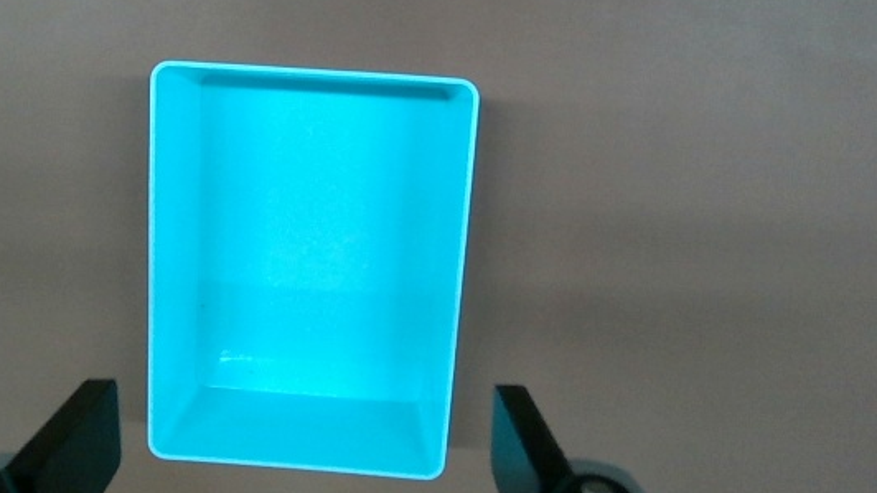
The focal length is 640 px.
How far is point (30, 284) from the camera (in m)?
0.60
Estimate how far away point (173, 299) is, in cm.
53.0
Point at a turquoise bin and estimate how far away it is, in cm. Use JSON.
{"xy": [310, 188], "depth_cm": 57.2}
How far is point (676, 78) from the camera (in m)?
0.55
